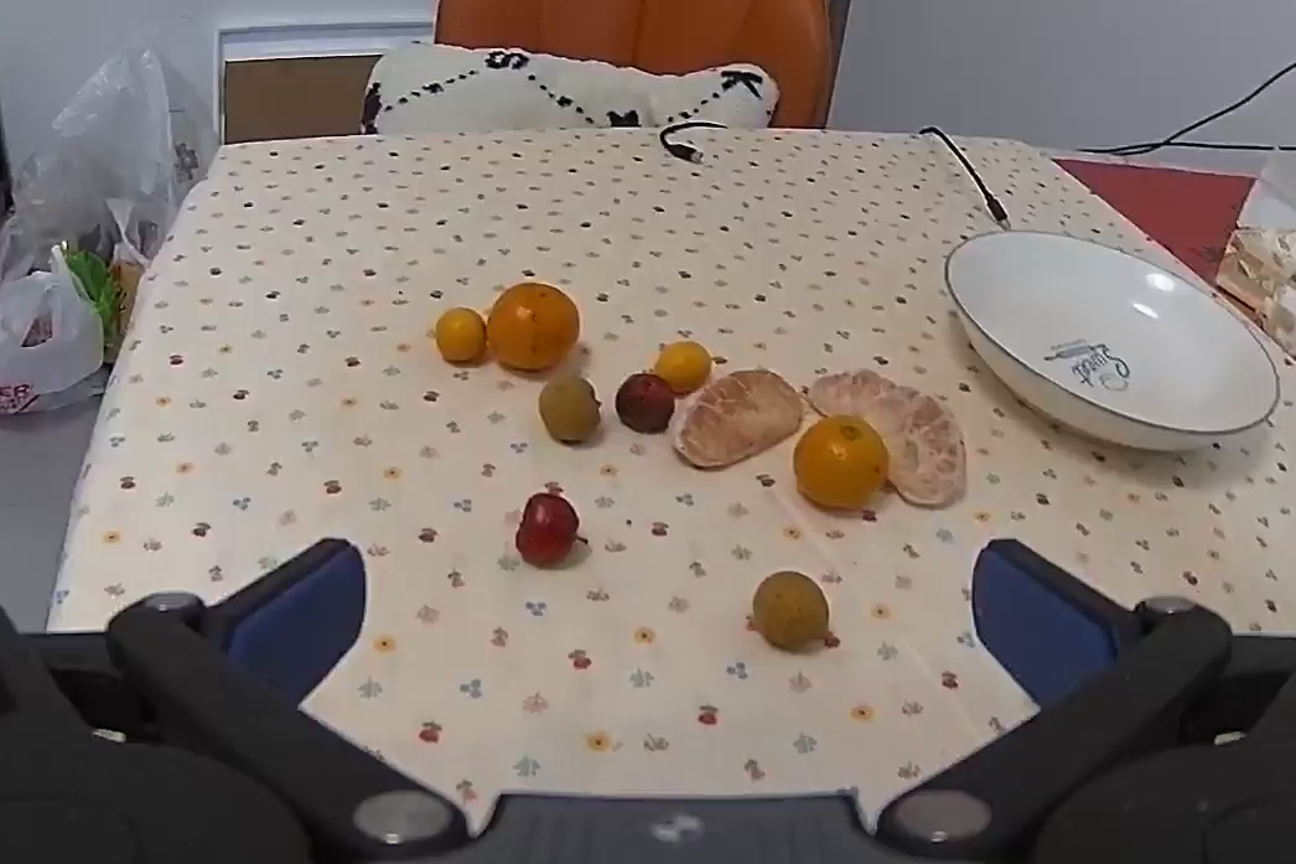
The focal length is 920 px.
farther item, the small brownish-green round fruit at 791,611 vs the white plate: the white plate
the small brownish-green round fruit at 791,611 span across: 2.6 cm
